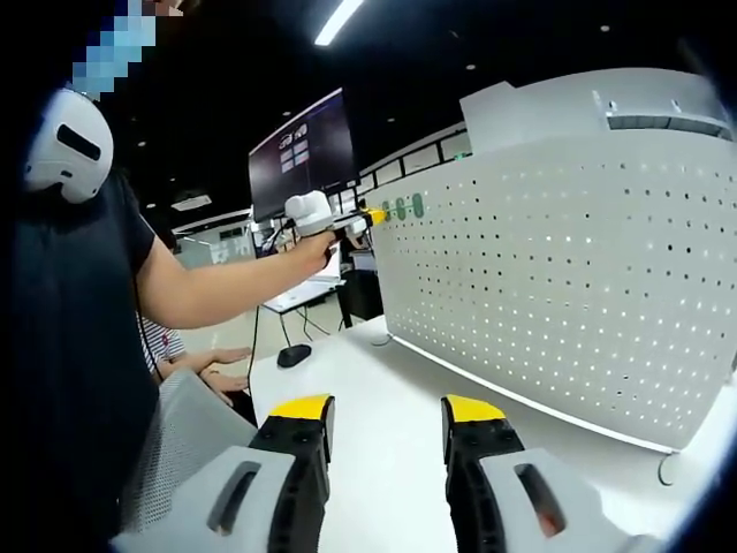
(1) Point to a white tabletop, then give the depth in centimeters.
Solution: (369, 369), 50.7 cm
